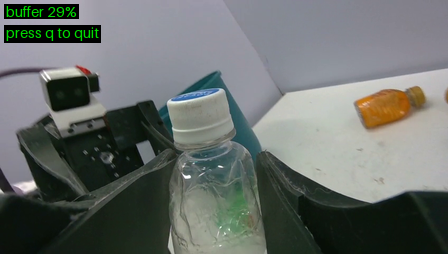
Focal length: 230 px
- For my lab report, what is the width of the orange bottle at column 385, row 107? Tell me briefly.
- It measures about 6.6 cm.
